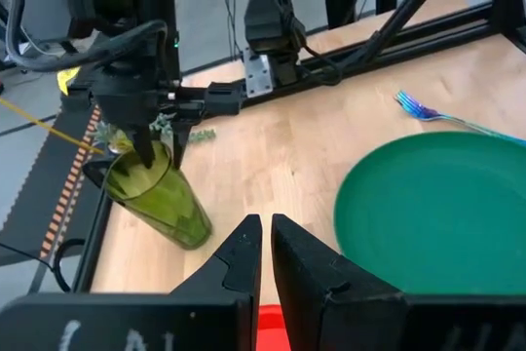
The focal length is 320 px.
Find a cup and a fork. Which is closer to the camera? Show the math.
Cup: at (151, 190), depth ≈ 34.8 cm
Fork: at (422, 112), depth ≈ 47.3 cm
Comparison: 34.8 < 47.3
Closer to the camera: cup
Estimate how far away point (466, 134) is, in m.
0.397
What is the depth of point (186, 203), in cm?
40.4
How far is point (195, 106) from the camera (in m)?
0.314
